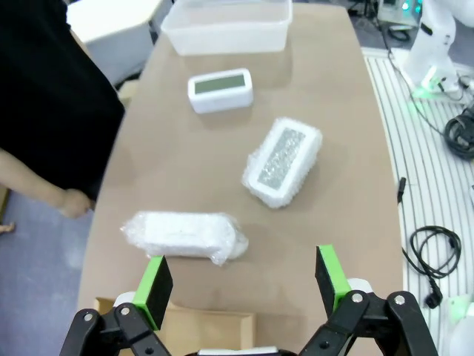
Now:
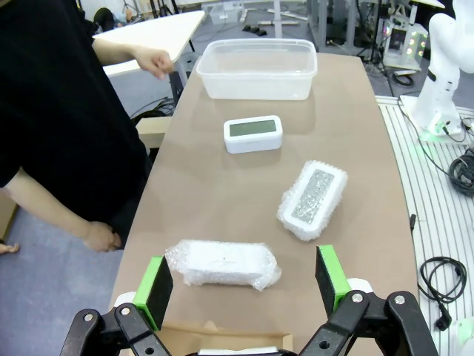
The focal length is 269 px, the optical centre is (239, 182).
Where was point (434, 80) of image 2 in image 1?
[430, 34]
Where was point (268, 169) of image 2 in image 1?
[237, 129]
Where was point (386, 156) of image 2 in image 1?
[372, 112]
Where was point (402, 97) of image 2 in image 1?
[393, 50]
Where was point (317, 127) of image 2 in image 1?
[293, 81]
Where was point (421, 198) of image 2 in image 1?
[412, 159]
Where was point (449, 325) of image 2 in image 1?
[440, 302]
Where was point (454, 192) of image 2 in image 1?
[450, 155]
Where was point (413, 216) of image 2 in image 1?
[403, 179]
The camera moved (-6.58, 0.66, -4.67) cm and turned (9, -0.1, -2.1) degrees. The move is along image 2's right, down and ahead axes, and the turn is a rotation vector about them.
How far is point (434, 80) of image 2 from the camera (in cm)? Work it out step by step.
In image 1: (430, 34)
Lens distortion: too large to triangulate
Depth by eye: about 65.1 cm
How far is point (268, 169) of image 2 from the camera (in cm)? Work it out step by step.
In image 1: (237, 129)
Lens distortion: small
Corrected for the turn = (237, 129) rotated by (-9, 0.1, 2.1) degrees = (239, 172)
Disparity in x = 239 - 268 = -29 px
Pixels from centre = 239 - 239 = 0 px
Depth = (focal length * move right - pixels from centre * move ahead) / disparity = (269 * (-6.58) - 0 * (-4.67)) / (-29) = (-1770.02 - 0) / (-29) = -1770.02 / (-29) = 61.0 cm
